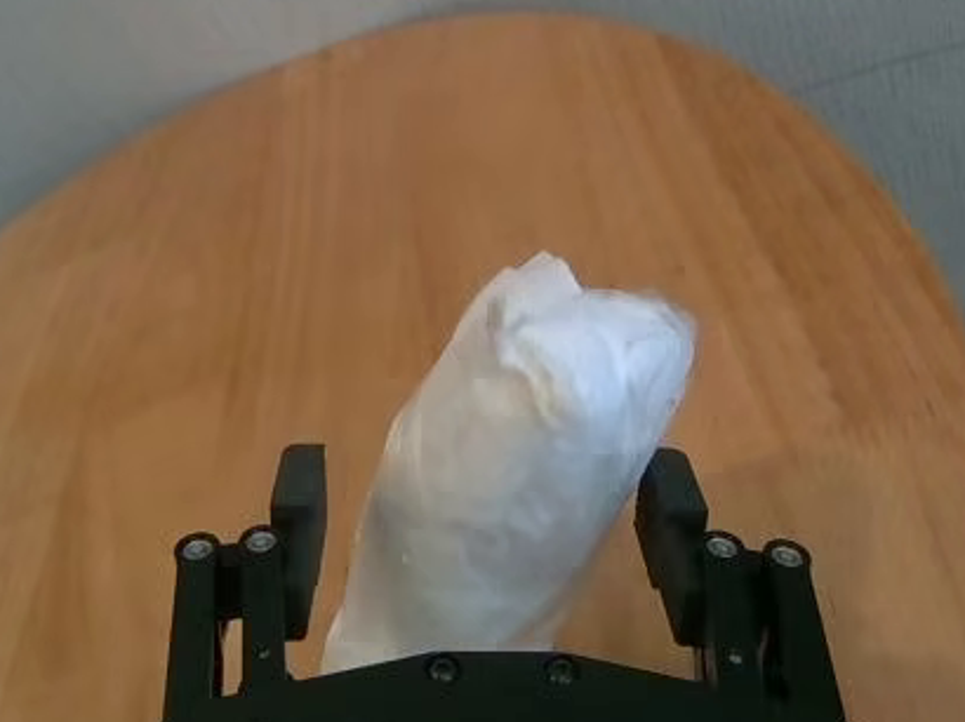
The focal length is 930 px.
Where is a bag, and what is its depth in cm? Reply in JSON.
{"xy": [516, 466], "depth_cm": 13.4}
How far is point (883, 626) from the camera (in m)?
0.190
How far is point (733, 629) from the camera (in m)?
0.123
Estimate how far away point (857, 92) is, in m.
0.487
